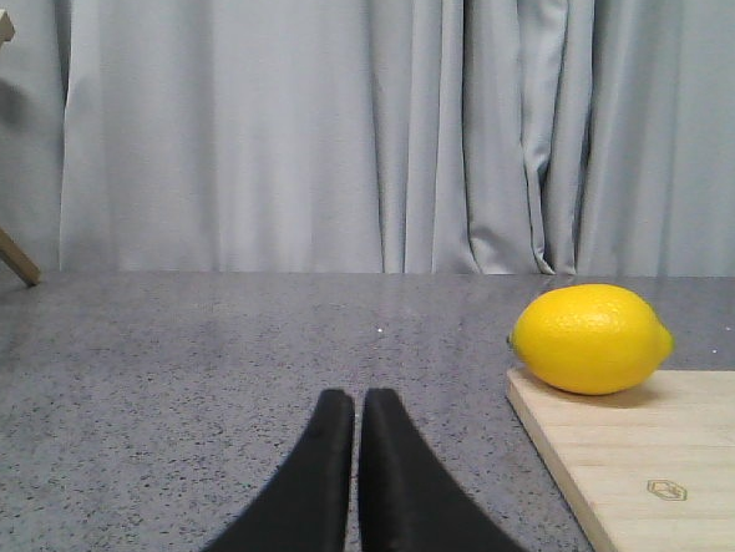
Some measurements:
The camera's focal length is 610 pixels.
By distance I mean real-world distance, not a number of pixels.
[request] Report the point-to-point distance between the spot at pixel column 146, row 31 and the spot at pixel column 152, row 178. Reply in plain English.
[reply] Approximately 15.4 cm.
[request] Work out how far the spot at pixel column 263, row 546 is from the spot at pixel column 644, row 343. Reply in plain English.
[reply] Close to 32.9 cm.
[request] Compute the depth of the spot at pixel column 644, row 343 in camera coordinates. Reply in plain English.
[reply] 35.1 cm from the camera.
[request] Length of the straight line joining the spot at pixel column 263, row 550 and the spot at pixel column 477, row 254? Reply in plain English.
[reply] I'd say 69.5 cm.
[request] How far from the camera would you say the spot at pixel column 263, row 546 is? Reply in plain English.
[reply] It's 6.7 cm away.
[request] Work out how far the spot at pixel column 146, row 31 is from the camera's viewpoint. Reply in plain English.
[reply] The depth is 63.9 cm.
[request] the depth at the spot at pixel column 152, row 178? Reply in plain English.
[reply] Around 68.5 cm.
